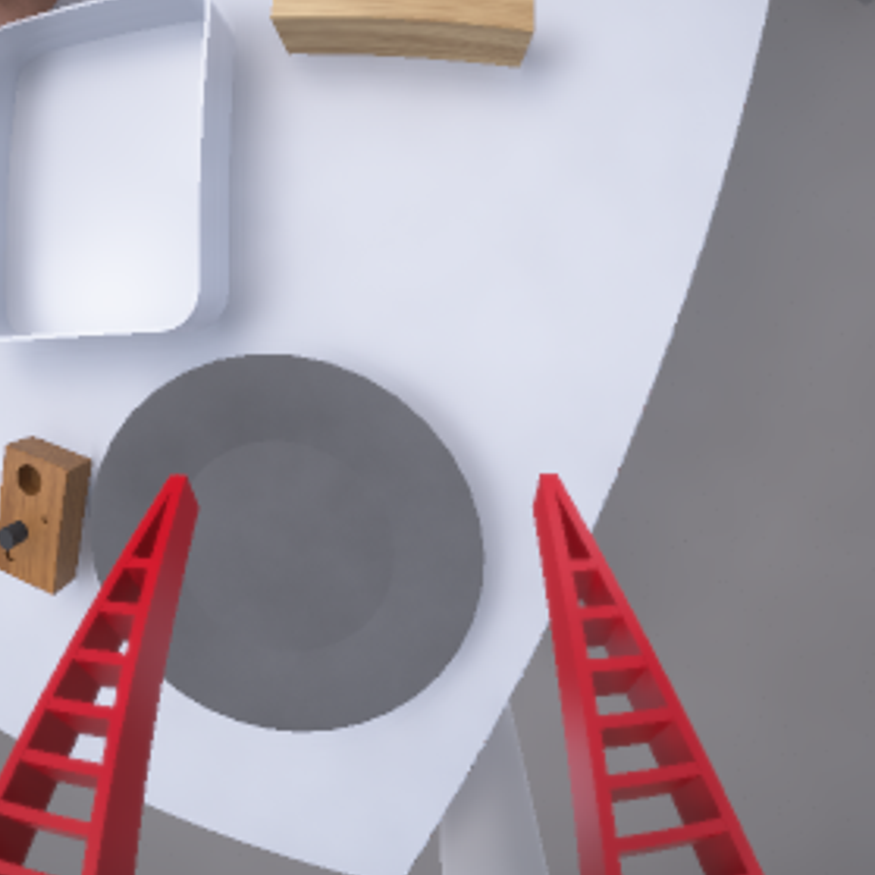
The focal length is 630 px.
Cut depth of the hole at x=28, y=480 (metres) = 0.014
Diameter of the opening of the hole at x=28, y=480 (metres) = 0.018
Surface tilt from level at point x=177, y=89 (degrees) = 0
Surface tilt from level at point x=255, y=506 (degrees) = 0
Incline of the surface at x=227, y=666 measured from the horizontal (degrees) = 22
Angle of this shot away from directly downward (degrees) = 10
